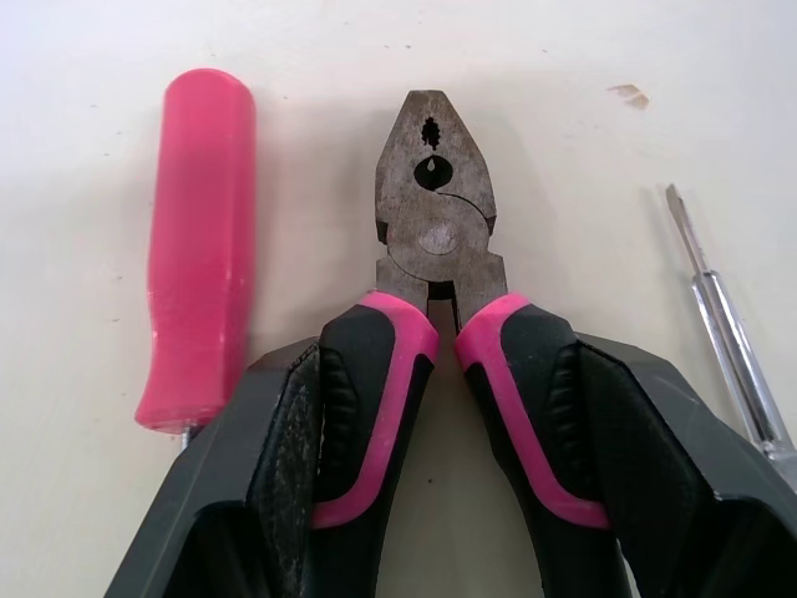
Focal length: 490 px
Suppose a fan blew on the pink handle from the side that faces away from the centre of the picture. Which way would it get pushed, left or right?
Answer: right
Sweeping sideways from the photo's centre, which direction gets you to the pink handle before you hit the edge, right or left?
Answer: left
